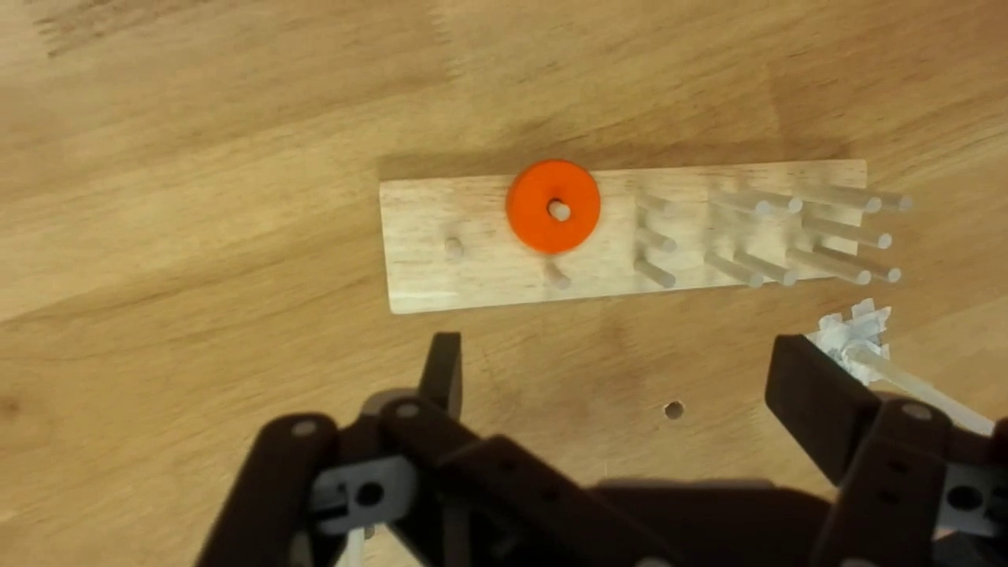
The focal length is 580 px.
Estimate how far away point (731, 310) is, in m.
0.280
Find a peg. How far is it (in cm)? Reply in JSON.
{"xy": [835, 266], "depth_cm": 24.5}
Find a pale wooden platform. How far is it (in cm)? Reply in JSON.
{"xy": [435, 209], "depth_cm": 22.8}
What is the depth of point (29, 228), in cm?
21.2
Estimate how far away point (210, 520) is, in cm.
25.6
